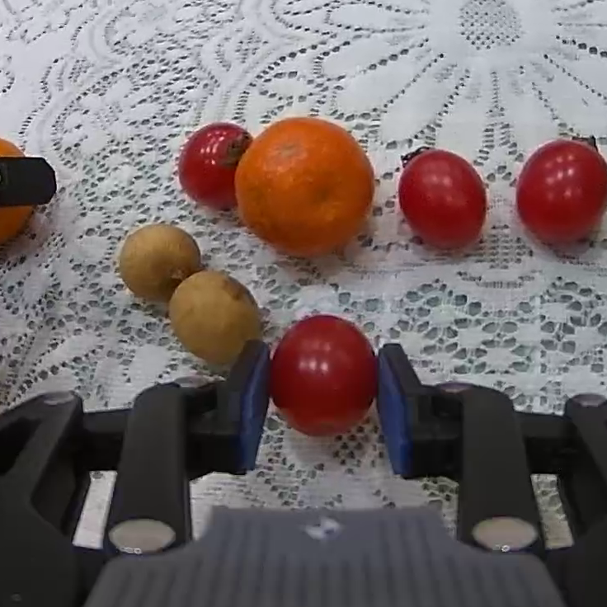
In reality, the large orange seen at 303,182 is 43mm wide.
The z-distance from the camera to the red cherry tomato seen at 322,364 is 137mm.
